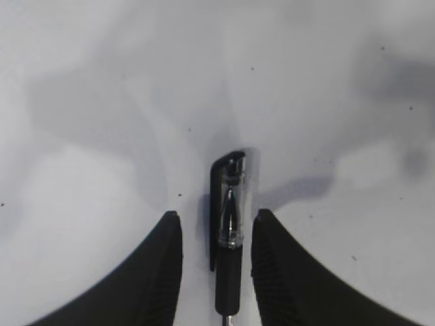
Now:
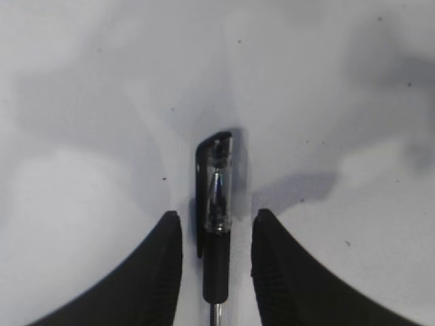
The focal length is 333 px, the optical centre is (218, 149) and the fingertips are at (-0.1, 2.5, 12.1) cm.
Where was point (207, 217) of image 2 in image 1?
[221, 232]
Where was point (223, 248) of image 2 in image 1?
[235, 261]
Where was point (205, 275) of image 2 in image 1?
[217, 288]
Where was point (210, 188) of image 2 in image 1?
[223, 204]
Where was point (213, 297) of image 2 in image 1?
[225, 309]
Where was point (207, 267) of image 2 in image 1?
[219, 280]
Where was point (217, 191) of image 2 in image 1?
[229, 205]
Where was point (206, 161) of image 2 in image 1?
[221, 178]
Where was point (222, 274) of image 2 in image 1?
[234, 287]
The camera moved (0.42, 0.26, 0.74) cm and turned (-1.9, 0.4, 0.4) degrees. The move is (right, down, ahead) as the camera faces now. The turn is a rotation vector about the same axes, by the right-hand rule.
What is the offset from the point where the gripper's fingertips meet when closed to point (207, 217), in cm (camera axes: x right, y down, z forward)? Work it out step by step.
Same point in image 1: (221, 232)
Lens distortion: small
Corrected for the turn = (221, 232) rotated by (1.9, -0.4, -0.4) degrees = (219, 220)
Disparity in x = 219 - 207 = 12 px
Pixels from centre = 219 - 218 = 1 px
Depth = (focal length · move right - pixels from centre · move ahead) / disparity = (333 · 0.42 - 1 · 0.74) / 12 = (139.86 - 0.74) / 12 = 139.12 / 12 = 11.6 cm
Right of the camera = (x - centre x) · depth / focal length = (207 - 218) · 11.6 / 333 = -0.4 cm
Down from the camera = (y - centre y) · depth / focal length = (217 - 149) · 11.6 / 333 = 2.4 cm
From the fingertips = (right, down, depth) - fingertips = (-0.4, 2.4, 11.6) - (-0.1, 2.5, 12.1) = (-0.3, -0.1, -0.5) cm
Between the fingers? yes
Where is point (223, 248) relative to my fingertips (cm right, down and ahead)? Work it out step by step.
Same point in image 1: (235, 261)
Lens distortion: small
Corrected for the turn = (235, 261) rotated by (1.9, -0.4, -0.4) degrees = (233, 249)
Disparity in x = 233 - 223 = 10 px
Pixels from centre = 233 - 218 = 15 px
Depth = (focal length · move right - pixels from centre · move ahead) / disparity = (333 · 0.42 - 15 · 0.74) / 10 = (139.86 - 11.1) / 10 = 128.76 / 10 = 12.9 cm
Right of the camera = (x - centre x) · depth / focal length = (223 - 218) · 12.9 / 333 = 0.2 cm
Down from the camera = (y - centre y) · depth / focal length = (248 - 149) · 12.9 / 333 = 3.8 cm
From the fingertips = (right, down, depth) - fingertips = (0.2, 3.8, 12.9) - (-0.1, 2.5, 12.1) = (0.3, 1.3, 0.8) cm
Between the fingers? maybe
